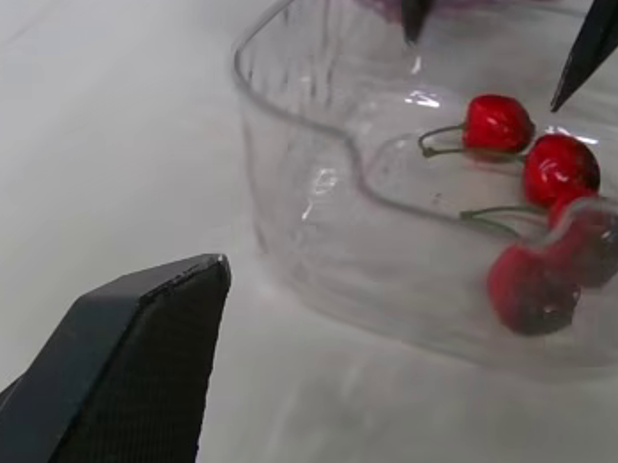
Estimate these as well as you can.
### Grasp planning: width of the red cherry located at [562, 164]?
roughly 2.9 centimeters

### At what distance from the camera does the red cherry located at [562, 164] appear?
Roughly 27.2 centimeters.

